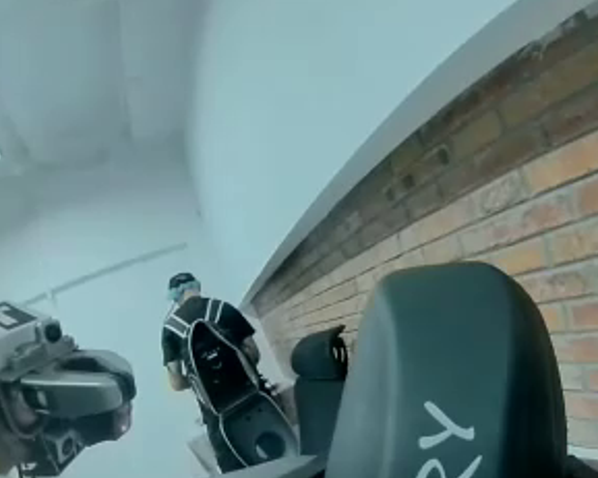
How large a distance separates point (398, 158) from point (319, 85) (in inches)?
8.96

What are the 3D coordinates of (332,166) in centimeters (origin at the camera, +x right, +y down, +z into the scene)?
(6.4, -15.3, 68.7)

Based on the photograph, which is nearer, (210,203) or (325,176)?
(325,176)

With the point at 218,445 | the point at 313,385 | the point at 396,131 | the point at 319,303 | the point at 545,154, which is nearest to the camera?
the point at 545,154

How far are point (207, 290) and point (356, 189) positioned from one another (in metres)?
2.354

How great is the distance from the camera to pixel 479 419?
2.44 inches

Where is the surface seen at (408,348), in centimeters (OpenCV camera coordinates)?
(3.2, 3.3, 8.8)

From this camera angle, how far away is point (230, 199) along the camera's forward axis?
5.684 feet

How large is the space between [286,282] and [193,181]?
5.822ft

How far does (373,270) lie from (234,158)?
0.869 m

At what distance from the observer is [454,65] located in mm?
376

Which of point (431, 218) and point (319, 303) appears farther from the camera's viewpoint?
point (319, 303)

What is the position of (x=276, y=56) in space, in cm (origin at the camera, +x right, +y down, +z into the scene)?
(-8.7, -47.9, 85.7)

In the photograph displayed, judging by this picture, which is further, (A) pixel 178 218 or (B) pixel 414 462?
(A) pixel 178 218

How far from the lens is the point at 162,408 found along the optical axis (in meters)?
2.479

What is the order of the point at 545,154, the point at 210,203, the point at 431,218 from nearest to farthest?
1. the point at 545,154
2. the point at 431,218
3. the point at 210,203

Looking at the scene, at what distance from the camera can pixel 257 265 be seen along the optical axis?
155.5 cm

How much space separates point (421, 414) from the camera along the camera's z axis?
0.072 metres

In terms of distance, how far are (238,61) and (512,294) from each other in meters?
1.312

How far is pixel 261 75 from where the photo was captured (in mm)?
979

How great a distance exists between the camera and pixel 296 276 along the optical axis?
154.4cm

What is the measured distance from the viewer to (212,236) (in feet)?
9.167

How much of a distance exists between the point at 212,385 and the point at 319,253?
953 mm
